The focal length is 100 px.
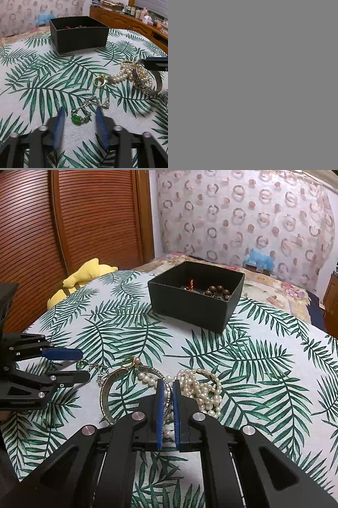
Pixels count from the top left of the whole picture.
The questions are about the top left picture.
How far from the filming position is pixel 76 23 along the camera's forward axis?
0.920ft

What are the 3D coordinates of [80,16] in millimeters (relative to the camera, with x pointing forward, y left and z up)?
(269, 8, 218)

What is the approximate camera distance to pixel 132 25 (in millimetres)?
1118

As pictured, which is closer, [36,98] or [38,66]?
[36,98]

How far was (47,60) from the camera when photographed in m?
0.197

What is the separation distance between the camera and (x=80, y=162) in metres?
0.088

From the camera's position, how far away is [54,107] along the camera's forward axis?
13.1cm

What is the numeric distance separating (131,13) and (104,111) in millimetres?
1896

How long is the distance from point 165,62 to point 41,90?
19.9 cm

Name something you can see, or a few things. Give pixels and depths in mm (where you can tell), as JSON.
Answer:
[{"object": "black box", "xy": [80, 39], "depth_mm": 205}, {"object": "gold ring", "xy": [98, 81]}, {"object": "ring-patterned curtain", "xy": [24, 3]}, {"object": "green-stone bracelet", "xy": [80, 115]}]

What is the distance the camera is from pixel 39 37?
26.9 cm

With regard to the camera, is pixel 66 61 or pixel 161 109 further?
pixel 66 61

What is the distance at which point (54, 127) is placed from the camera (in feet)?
0.266

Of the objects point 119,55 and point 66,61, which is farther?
point 119,55

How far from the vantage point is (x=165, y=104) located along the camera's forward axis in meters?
0.146

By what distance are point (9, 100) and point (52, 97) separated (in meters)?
0.076

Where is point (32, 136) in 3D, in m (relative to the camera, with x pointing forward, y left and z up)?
(0.064, 0.040, -0.042)

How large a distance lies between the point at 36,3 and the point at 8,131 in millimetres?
2091
